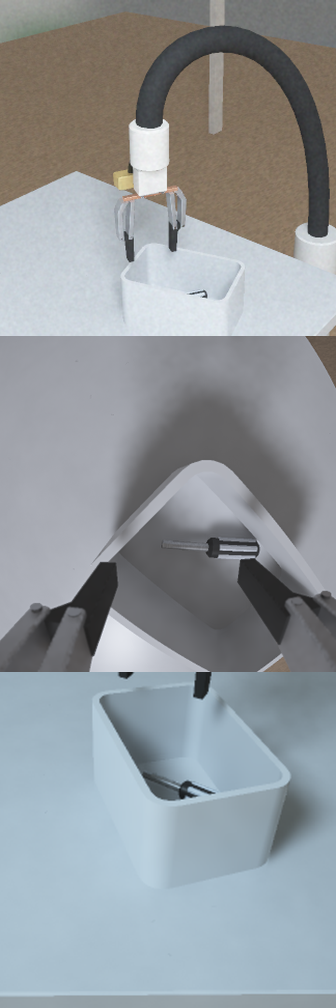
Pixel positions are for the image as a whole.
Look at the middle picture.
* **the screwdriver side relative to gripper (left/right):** Right
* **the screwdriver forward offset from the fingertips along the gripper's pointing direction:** 85 millimetres
